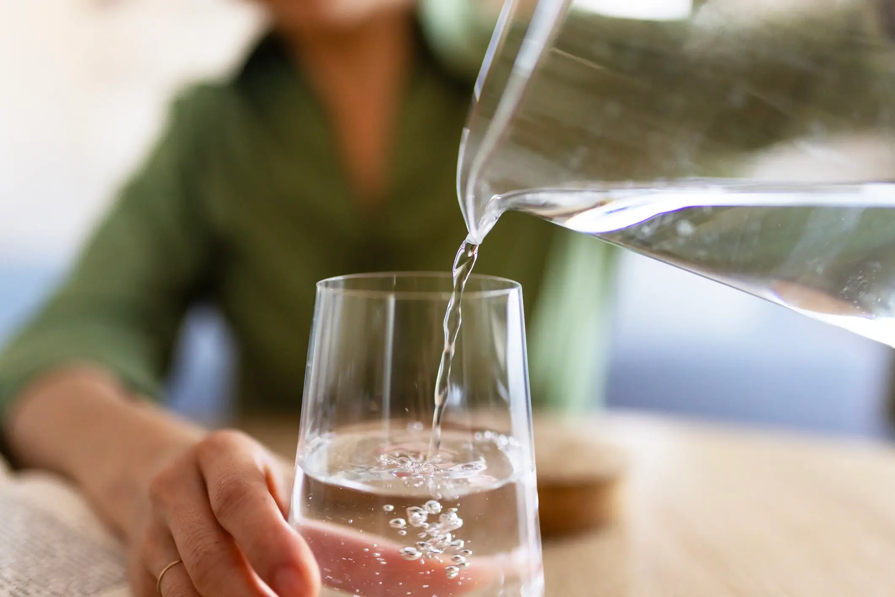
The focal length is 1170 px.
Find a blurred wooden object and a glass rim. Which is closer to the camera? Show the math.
Blurred wooden object: pixel (576, 477), depth ≈ 50.8 cm
Glass rim: pixel (416, 294), depth ≈ 40.4 cm
Compare the depths: 40.4 < 50.8
Answer: glass rim
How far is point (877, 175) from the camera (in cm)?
33.1
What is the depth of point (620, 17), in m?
0.388
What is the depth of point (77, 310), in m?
0.720
